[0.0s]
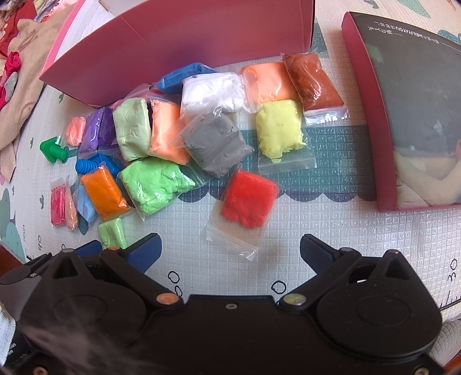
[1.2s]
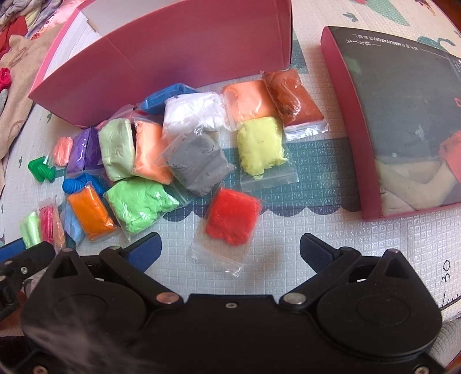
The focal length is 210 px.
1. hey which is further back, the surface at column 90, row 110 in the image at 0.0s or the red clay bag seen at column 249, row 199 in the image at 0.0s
the surface at column 90, row 110 in the image at 0.0s
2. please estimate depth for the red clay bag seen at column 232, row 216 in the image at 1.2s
17.2cm
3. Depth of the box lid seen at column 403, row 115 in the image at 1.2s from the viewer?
13.8cm
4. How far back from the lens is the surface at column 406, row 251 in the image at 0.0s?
14.4cm
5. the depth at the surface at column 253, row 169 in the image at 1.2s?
17.9cm
